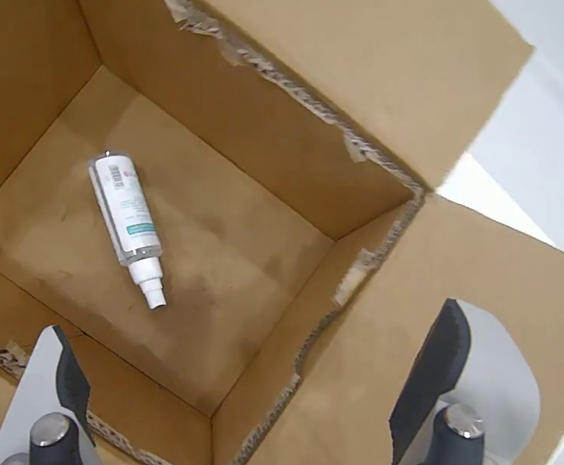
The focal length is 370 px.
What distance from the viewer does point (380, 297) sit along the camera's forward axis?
8.40 inches

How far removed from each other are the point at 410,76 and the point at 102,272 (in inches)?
11.66

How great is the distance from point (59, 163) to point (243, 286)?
0.209m

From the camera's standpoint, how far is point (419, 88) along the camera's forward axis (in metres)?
0.241

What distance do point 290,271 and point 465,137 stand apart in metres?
0.193

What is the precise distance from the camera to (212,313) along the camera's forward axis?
34.6cm

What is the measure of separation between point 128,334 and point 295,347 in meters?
0.175

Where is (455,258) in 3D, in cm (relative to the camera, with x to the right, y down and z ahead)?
(10.1, 1.6, 21.6)

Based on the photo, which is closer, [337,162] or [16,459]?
[16,459]

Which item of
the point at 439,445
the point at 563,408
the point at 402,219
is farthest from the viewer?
the point at 402,219

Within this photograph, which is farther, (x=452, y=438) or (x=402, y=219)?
(x=402, y=219)

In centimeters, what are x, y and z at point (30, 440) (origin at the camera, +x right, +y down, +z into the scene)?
(-5.4, 4.4, 7.0)

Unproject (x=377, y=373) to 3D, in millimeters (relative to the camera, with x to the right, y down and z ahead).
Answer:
(53, 78, 194)

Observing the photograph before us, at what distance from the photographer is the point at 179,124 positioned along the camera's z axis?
37.8cm

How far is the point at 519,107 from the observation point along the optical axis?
125.5 cm

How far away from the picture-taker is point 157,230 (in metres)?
0.352

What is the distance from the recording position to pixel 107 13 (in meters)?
0.294

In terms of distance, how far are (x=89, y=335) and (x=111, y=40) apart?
260 mm

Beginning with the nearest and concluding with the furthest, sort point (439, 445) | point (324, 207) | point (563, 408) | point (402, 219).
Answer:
1. point (439, 445)
2. point (563, 408)
3. point (402, 219)
4. point (324, 207)

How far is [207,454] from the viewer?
0.237 meters

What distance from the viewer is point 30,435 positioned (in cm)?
7.1

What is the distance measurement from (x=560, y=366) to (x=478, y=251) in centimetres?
7.2

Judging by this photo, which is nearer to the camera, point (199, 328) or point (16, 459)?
point (16, 459)
